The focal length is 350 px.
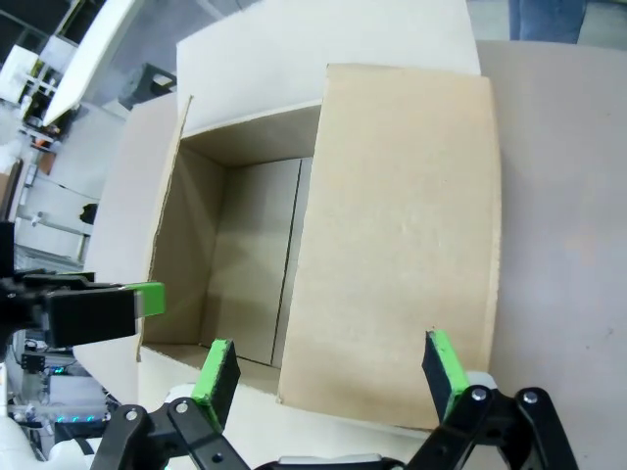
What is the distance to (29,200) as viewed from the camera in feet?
11.51

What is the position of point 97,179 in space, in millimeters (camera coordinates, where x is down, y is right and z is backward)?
(-492, -1687, -2372)

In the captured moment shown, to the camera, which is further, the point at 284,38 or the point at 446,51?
the point at 284,38

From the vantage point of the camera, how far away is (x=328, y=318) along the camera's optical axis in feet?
0.68

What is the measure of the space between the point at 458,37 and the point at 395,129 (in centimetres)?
10.3

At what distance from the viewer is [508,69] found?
0.31m

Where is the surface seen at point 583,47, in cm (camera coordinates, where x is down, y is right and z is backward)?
(-21.6, 29.8, -26.5)

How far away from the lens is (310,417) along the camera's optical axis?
0.770 feet

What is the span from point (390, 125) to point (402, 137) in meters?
0.01

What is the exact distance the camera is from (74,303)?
0.15 m

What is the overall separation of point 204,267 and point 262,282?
92 mm

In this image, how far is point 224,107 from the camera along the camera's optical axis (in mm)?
354

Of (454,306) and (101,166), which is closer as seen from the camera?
(454,306)

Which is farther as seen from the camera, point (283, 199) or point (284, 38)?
point (283, 199)

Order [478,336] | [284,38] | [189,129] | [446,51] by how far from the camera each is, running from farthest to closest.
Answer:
1. [189,129]
2. [284,38]
3. [446,51]
4. [478,336]

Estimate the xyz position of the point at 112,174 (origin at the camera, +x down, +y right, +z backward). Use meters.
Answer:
(-0.151, -0.447, -0.687)

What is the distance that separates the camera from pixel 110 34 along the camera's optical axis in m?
1.08

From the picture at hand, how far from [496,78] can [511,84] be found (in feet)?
0.06

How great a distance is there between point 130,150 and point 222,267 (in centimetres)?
41.3

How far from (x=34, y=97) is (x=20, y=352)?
11.861 feet

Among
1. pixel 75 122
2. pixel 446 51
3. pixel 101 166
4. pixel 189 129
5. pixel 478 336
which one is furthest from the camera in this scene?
pixel 75 122

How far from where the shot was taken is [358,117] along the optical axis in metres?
0.23

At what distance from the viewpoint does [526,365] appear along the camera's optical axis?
0.25m
